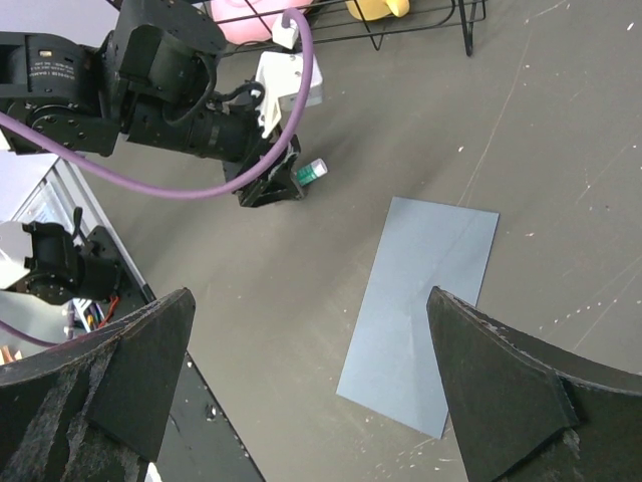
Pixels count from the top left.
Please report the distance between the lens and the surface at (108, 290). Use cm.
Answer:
56.0 cm from the camera.
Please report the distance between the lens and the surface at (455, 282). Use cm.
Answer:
38.6 cm from the camera.
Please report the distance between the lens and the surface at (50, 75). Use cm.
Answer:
27.4 cm from the camera.
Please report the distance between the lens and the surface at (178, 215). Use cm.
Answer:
56.8 cm from the camera.
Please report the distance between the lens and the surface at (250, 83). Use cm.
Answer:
36.3 cm from the camera.
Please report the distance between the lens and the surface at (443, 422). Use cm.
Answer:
36.2 cm from the camera.
